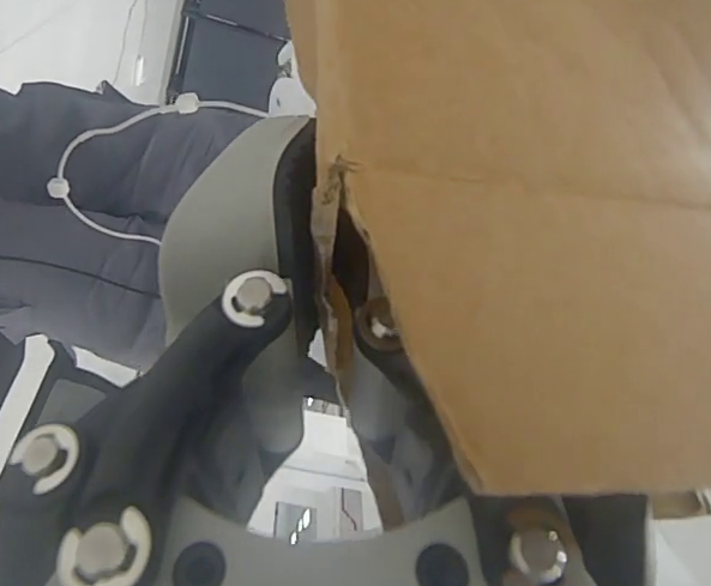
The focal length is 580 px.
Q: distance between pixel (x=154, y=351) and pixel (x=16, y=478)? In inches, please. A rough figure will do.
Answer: Best guess: 32 inches.
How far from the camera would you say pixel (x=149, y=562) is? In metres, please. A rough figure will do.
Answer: I'd say 0.06 metres.
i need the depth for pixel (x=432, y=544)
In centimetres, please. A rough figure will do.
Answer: About 7 centimetres from the camera.
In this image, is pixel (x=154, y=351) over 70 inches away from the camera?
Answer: nope
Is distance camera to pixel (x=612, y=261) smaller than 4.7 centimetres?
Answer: nope
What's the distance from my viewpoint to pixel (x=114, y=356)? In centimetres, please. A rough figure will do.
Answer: About 85 centimetres.
